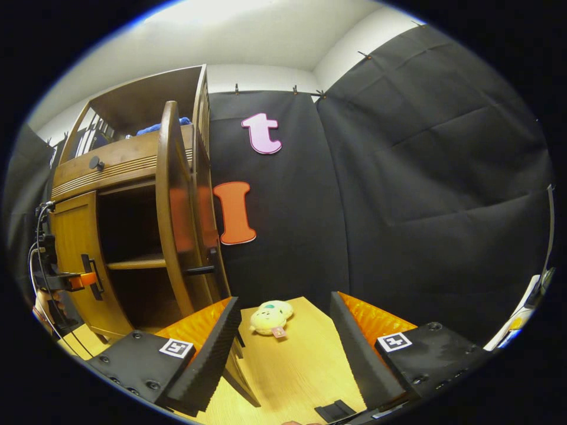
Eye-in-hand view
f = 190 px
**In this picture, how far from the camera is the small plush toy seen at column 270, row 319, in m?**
Approximately 0.519 m.

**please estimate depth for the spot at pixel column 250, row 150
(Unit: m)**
Approximately 0.968 m.

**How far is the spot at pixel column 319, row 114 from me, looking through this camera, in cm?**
Approximately 118.5 cm.

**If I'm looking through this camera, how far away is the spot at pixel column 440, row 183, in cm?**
Approximately 53.3 cm.

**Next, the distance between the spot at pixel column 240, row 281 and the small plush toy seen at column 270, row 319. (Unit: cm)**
Approximately 36.3 cm.

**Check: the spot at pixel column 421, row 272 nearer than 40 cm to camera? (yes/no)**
No.

